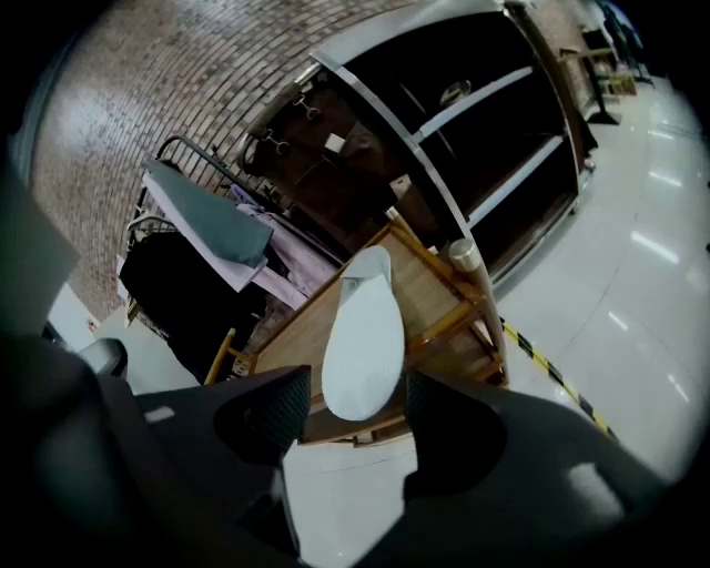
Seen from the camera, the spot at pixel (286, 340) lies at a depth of 42.4 cm.
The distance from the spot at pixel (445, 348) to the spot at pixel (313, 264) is 41.9 cm.
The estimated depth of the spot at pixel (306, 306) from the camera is 44.4 cm.
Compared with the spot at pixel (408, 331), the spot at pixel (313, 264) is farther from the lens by 32.2 cm.
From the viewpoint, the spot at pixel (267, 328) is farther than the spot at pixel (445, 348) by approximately 58.0 cm.
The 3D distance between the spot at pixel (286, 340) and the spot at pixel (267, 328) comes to 61.9 cm.
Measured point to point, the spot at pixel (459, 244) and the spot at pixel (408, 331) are 10.0 cm apart.
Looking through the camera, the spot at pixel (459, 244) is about 13.4 cm away.
